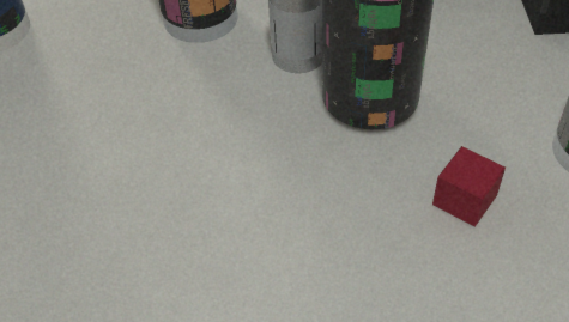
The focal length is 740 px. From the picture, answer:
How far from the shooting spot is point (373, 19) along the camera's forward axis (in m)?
0.49

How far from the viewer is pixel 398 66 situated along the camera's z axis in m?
0.52

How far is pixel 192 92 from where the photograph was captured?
609 mm

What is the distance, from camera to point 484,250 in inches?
19.69

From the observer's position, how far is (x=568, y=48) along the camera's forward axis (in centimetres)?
62.9

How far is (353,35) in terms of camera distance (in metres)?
0.50

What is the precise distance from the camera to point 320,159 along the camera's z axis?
0.56 metres

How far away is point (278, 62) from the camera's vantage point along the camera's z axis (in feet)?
2.04
